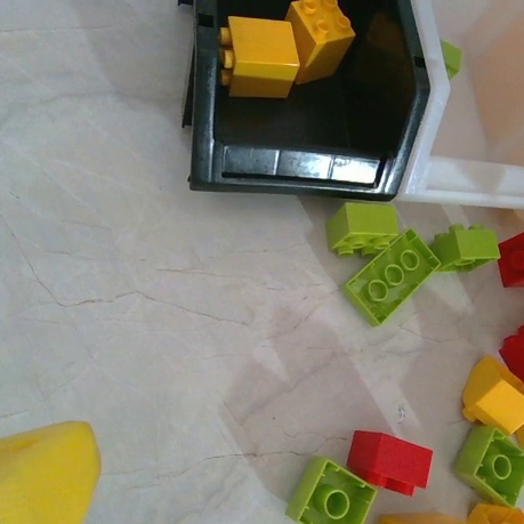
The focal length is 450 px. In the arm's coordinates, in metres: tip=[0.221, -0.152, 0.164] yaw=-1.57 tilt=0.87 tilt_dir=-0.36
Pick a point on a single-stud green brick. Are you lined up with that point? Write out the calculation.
Single-stud green brick: pixel (330, 502)
Going straight down, the gripper lands at: (205, 440)
Error right in the image ≈ 0.061 m
Error up in the image ≈ -0.030 m
Image right, in the arm's axes = (cos(yaw), sin(yaw)) = (cos(-1.57), sin(-1.57)) = (0.001, -1.000)
Image up, in the arm's axes = (-sin(yaw), cos(yaw)) = (1.000, 0.001)
Move = error right × image right + error up × image up = 0.061 × (0.001, -1.000) + (-0.030) × (1.000, 0.001) = (-0.030, -0.061) m
Goal = tip + move = (0.221, -0.152) + (-0.030, -0.061) = (0.191, -0.213) m
Distance to move = √((-0.030)² + (-0.061)²) = 0.068 m
Lined up (within 0.02 m)? 0.068 ≥ 0.02, so no
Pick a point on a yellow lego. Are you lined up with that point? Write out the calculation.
Yellow lego: pixel (322, 29)
Going straight down, the gripper lands at: (205, 440)
Error right in the image ≈ 0.045 m
Error up in the image ≈ 0.234 m
Image right, in the arm's axes = (cos(yaw), sin(yaw)) = (cos(-1.57), sin(-1.57)) = (0.001, -1.000)
Image up, in the arm's axes = (-sin(yaw), cos(yaw)) = (1.000, 0.001)
Move = error right × image right + error up × image up = 0.045 × (0.001, -1.000) + 0.234 × (1.000, 0.001) = (0.234, -0.045) m
Goal = tip + move = (0.221, -0.152) + (0.234, -0.045) = (0.455, -0.197) m
Distance to move = √(0.234² + (-0.045)²) = 0.238 m
Lined up (within 0.02 m)? 0.238 ≥ 0.02, so no
